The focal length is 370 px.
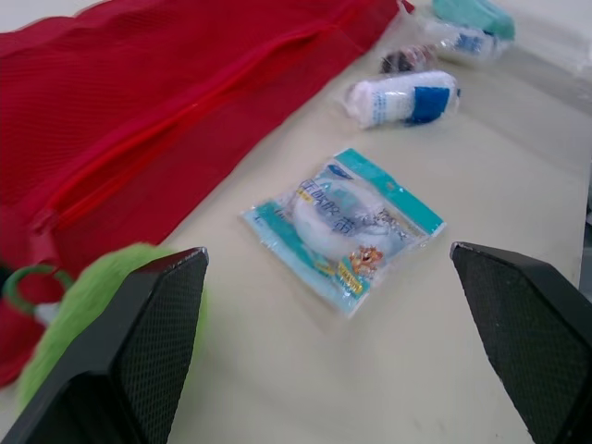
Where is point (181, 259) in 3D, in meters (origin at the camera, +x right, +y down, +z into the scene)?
(-0.027, 0.009, 0.085)

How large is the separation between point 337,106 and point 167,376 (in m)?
0.224

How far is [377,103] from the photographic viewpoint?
25.2cm

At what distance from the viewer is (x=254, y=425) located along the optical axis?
0.414 ft

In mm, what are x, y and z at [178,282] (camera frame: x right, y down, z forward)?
(-26, 13, 79)

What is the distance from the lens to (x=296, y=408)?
134 mm

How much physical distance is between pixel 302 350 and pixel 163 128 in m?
0.133

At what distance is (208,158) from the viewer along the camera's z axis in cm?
19.7

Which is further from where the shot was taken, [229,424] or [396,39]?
[396,39]

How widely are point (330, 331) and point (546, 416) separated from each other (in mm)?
97

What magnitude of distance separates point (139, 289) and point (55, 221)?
0.334 ft

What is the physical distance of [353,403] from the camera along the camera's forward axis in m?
0.140

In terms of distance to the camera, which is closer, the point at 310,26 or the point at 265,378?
the point at 265,378

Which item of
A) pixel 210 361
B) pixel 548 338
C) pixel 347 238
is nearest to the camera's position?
pixel 548 338

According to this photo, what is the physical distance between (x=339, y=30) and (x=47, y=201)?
263mm

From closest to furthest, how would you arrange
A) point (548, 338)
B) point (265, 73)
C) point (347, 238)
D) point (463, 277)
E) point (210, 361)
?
point (548, 338) < point (463, 277) < point (210, 361) < point (347, 238) < point (265, 73)

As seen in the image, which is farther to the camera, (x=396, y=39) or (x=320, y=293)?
(x=396, y=39)

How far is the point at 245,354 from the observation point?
141 mm

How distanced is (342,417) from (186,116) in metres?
0.170

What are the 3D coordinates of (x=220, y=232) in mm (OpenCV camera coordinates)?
(-36, 5, 173)

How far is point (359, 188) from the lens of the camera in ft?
0.674

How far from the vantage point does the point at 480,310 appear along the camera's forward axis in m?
0.089

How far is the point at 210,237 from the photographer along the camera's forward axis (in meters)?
0.170
